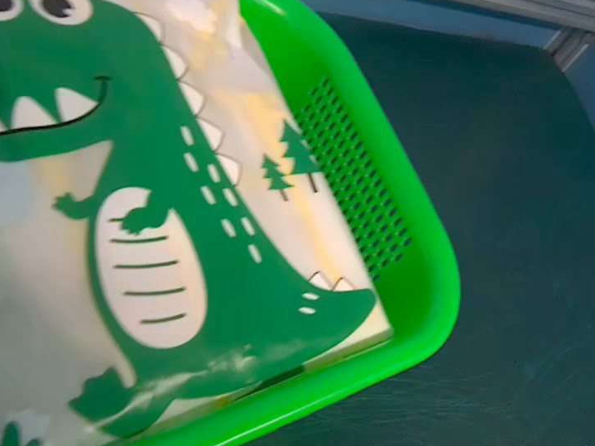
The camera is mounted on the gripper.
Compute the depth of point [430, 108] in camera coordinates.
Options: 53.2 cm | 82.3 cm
53.2 cm
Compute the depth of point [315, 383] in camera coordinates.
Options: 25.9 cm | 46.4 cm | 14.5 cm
25.9 cm
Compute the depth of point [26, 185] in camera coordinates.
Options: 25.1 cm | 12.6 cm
25.1 cm
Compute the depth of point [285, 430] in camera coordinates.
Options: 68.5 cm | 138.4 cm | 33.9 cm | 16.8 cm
33.9 cm
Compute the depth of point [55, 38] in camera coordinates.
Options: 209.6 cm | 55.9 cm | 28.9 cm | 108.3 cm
28.9 cm
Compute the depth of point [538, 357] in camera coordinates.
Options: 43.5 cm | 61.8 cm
43.5 cm
